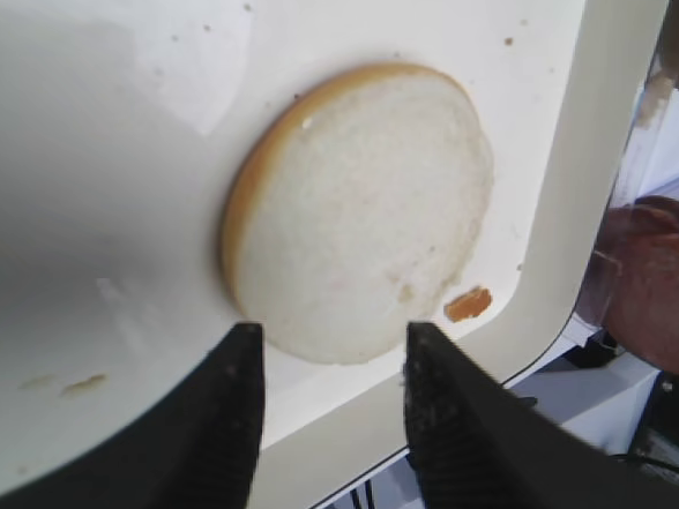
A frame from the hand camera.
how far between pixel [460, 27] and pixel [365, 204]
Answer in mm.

60

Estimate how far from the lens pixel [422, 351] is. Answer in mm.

102

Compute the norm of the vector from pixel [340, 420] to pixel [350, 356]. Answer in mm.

50

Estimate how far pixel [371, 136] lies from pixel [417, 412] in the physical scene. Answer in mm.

72

